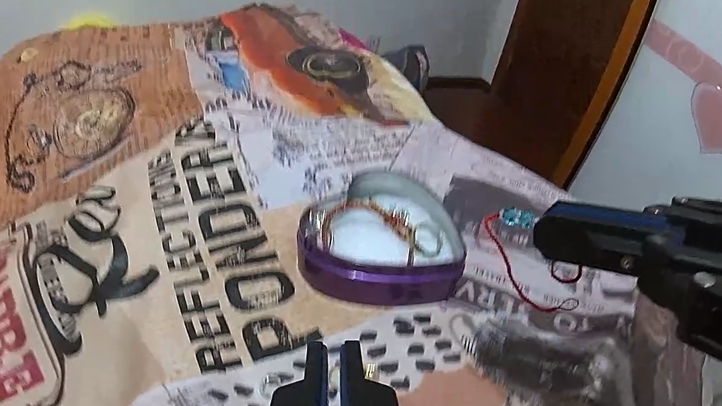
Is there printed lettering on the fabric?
Yes, there is.

Determine the physical width of the purple heart-shaped tin near (385, 275). Report lengths in cm. Number only.
9.8

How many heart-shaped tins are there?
There is one heart-shaped tin.

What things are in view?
A printed bed cover, an open purple tin with jewellery-like items inside, a red cord with a blue piece, a brown door and black gripper parts are in view.

